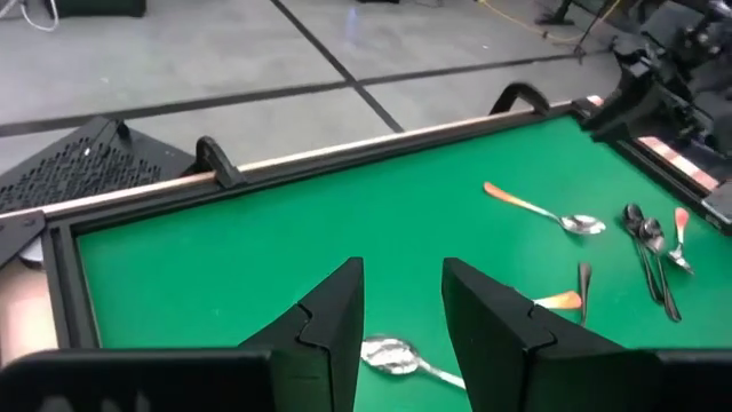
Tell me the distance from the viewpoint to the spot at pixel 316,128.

181.8 cm

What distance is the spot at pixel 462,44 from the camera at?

300.3 cm

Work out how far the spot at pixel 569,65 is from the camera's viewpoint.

328.7 cm

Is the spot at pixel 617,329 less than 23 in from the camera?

Yes

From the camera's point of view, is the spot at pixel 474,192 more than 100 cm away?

No

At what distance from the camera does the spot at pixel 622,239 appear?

52.9 cm

